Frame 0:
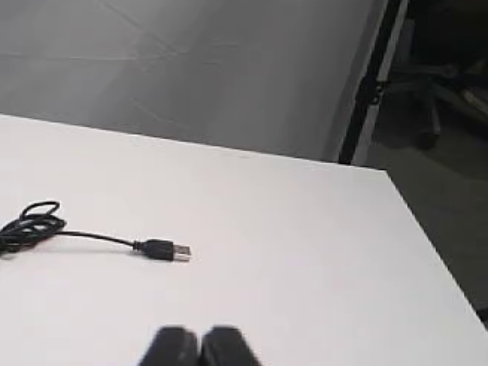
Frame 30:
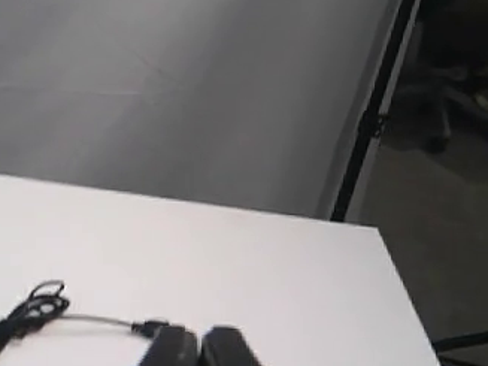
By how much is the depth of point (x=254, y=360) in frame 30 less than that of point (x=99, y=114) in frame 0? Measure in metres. 0.892m
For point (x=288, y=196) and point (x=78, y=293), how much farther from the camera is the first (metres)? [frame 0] ~0.172m
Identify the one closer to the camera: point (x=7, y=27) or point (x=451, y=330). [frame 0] point (x=451, y=330)
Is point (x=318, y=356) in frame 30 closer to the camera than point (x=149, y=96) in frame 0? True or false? true
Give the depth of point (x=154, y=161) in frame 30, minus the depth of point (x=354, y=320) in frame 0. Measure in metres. 0.603m
